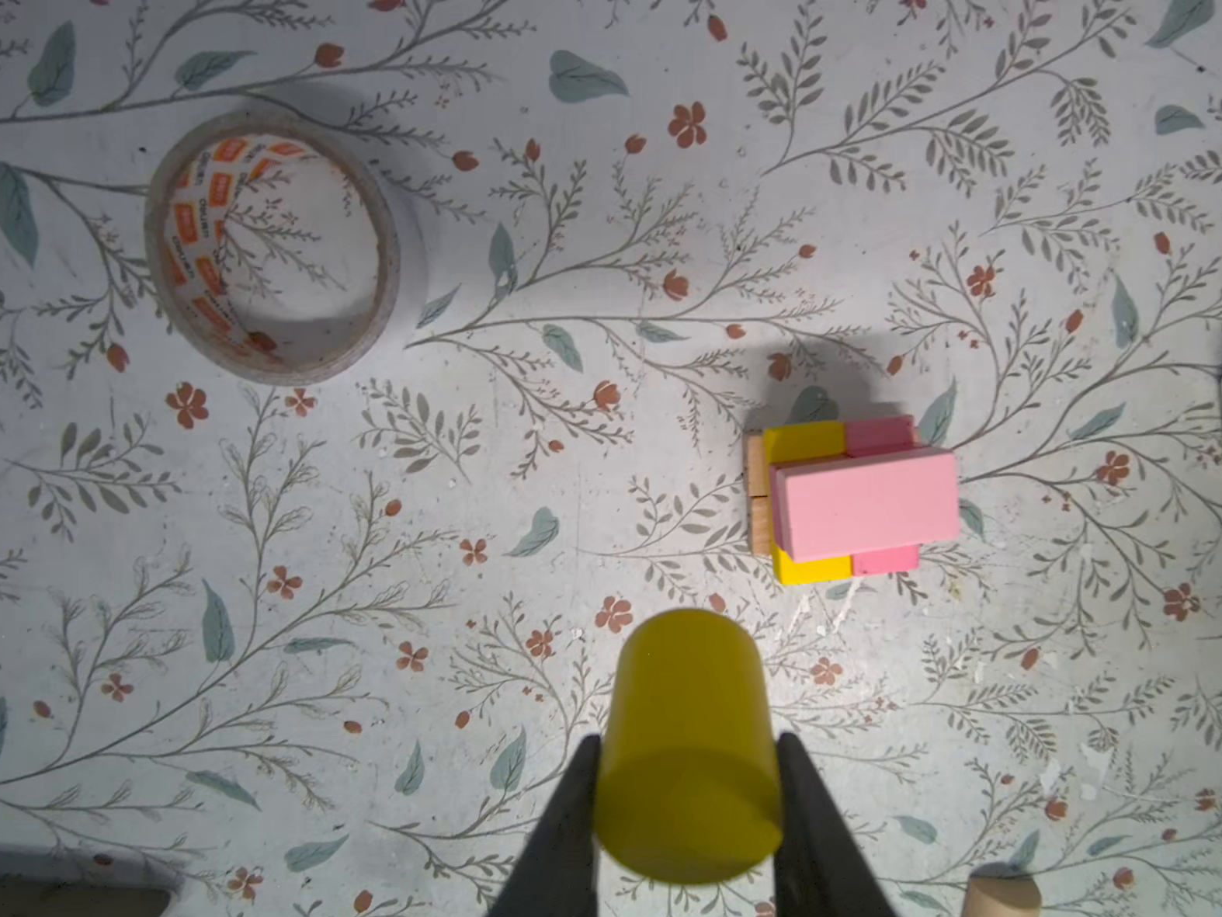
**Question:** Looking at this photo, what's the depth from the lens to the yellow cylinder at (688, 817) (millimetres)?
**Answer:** 77mm.

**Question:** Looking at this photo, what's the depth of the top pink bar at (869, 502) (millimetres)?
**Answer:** 181mm.

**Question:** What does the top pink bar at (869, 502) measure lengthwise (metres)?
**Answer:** 0.063m.

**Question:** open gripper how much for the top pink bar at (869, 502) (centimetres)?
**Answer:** 3.1cm.

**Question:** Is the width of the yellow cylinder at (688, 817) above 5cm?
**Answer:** No.

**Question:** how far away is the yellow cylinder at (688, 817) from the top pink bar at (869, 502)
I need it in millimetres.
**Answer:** 127mm.

